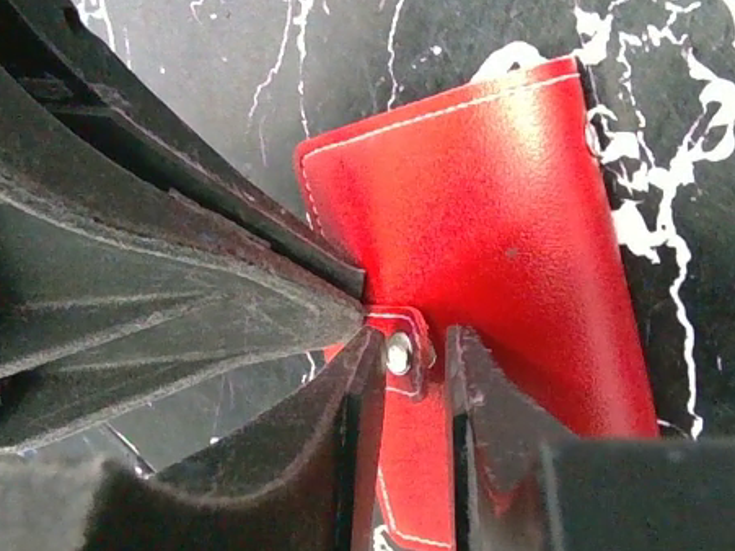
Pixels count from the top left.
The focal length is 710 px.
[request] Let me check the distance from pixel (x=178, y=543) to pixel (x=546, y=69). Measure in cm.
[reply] 11
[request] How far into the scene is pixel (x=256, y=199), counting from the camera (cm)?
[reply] 15
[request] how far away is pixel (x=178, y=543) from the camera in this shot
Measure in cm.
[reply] 5
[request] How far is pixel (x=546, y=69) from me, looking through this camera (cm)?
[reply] 13
